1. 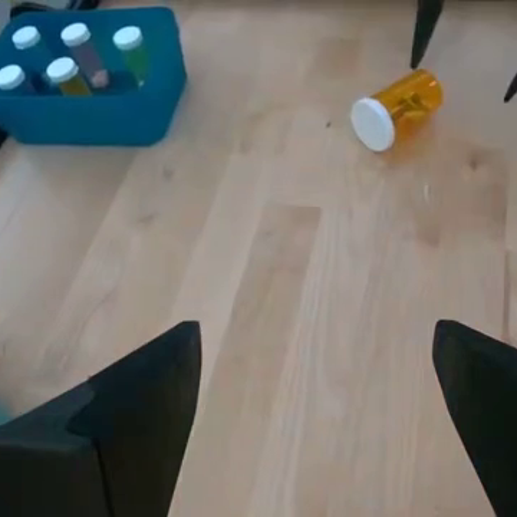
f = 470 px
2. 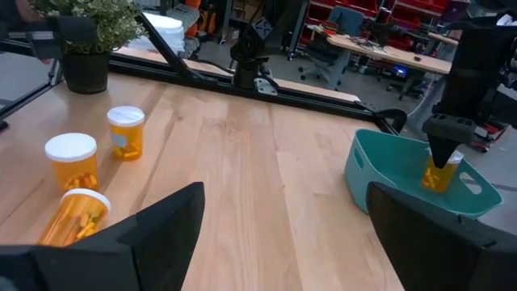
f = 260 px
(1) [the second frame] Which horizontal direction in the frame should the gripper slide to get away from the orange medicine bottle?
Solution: right
